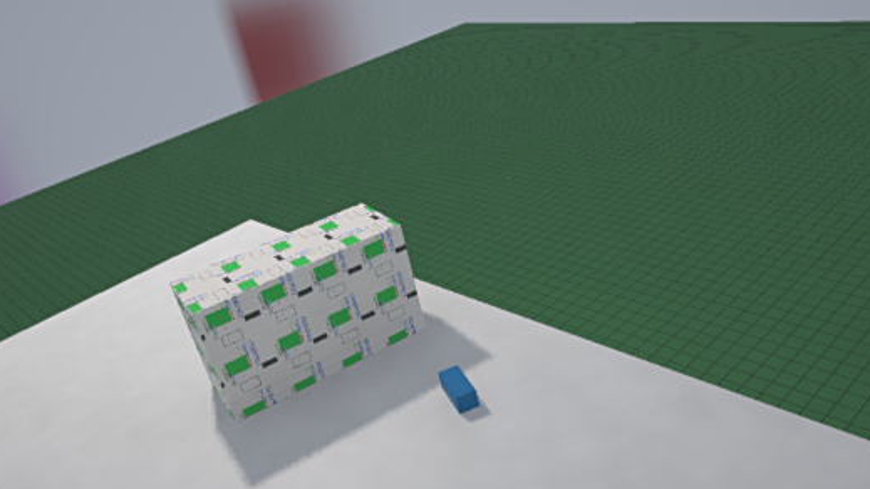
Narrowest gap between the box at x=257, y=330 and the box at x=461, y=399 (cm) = 11.4
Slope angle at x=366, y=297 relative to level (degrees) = 90
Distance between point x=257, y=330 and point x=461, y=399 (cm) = 22.4
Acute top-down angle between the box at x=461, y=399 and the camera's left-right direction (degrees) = 70
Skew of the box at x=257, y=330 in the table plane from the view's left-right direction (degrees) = 31
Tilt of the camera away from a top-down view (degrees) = 64
